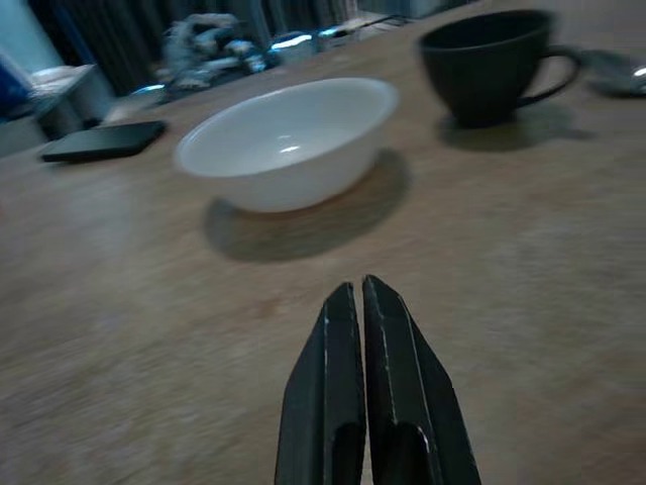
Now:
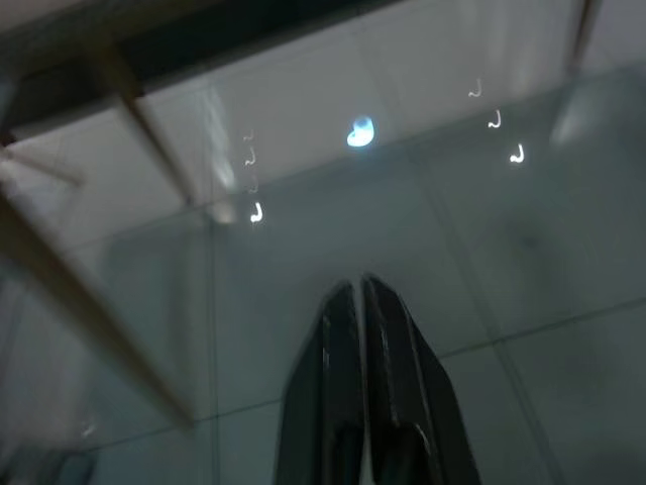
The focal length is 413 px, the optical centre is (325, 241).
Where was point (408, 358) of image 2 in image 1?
on the gripper
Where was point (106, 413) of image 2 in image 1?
out of view
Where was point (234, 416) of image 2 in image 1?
out of view
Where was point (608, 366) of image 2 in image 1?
out of view
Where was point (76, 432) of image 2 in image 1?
out of view
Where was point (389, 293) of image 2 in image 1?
on the gripper
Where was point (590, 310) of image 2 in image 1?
out of view
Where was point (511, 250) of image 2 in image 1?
out of view
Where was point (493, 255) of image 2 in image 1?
out of view
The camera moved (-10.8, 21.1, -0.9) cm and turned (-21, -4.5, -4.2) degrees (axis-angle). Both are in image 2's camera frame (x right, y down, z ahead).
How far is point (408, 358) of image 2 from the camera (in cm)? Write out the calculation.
Match in image 1: it moves with the camera, so can't triangulate
Estimated depth ≈ 7.6 cm
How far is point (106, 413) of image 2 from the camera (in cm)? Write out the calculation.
Match in image 1: out of view, so can't triangulate
Estimated depth ≈ 89.1 cm
